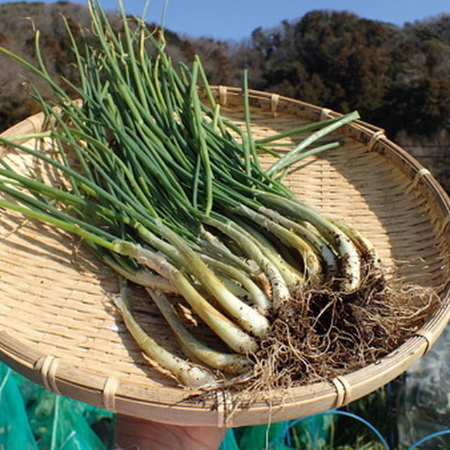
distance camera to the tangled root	27.4 inches
